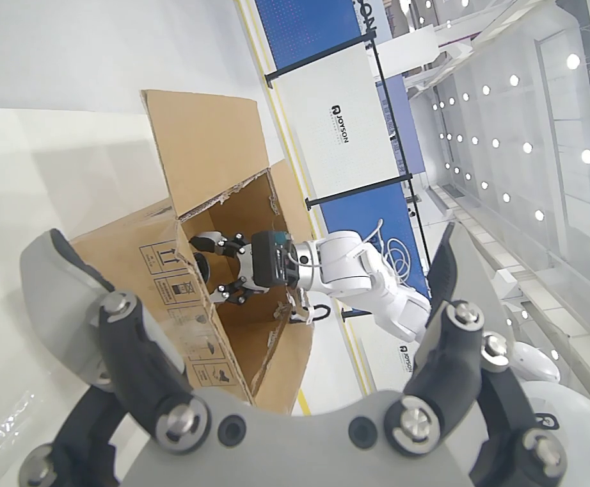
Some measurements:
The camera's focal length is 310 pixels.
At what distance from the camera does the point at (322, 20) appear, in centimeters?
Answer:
272.4 centimeters
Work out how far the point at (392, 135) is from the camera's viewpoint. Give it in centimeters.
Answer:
298.2 centimeters
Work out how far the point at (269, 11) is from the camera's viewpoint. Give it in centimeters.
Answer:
283.3 centimeters
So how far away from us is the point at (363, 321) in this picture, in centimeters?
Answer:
387.9 centimeters
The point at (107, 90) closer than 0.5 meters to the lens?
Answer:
no
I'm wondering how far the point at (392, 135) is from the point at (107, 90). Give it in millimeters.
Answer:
2548 millimeters
